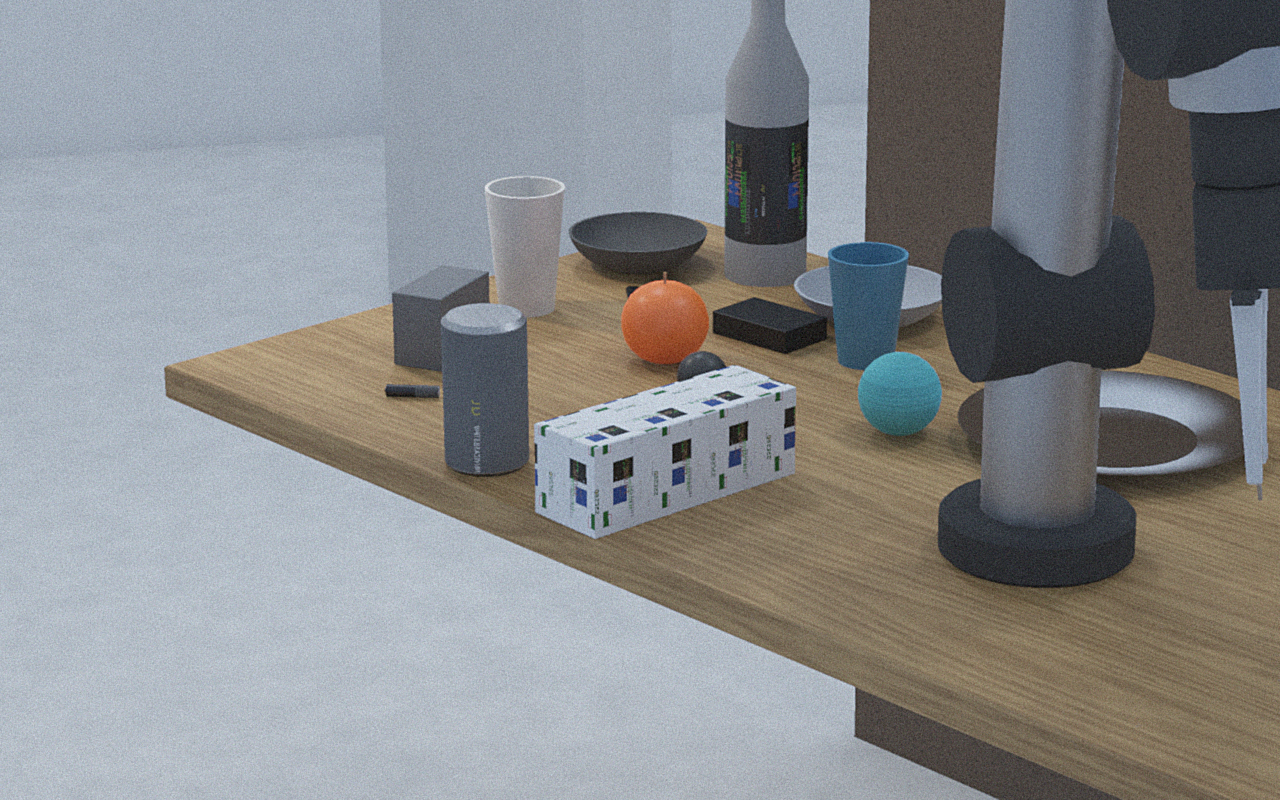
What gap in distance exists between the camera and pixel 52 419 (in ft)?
14.573

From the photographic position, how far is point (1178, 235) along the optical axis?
2973mm

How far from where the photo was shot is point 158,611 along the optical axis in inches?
149.85

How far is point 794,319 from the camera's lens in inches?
107.09

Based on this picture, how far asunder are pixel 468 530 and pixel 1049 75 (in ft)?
6.672

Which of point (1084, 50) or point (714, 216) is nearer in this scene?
point (1084, 50)

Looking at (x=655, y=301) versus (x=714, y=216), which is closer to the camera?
(x=655, y=301)

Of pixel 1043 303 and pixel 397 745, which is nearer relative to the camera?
pixel 1043 303

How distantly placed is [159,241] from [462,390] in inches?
115.54

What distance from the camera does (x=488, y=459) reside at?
7.935 ft

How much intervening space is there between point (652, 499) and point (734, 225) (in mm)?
588

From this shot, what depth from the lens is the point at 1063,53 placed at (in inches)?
82.78

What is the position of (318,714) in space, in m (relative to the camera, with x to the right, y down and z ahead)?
(-0.361, 0.353, 3.534)

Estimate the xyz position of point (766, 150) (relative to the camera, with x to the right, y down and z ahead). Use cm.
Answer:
(11.4, -22.4, 283.2)

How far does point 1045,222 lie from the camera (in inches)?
84.70

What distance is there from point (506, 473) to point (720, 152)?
338.0 cm

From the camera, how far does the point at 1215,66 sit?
5.936 feet
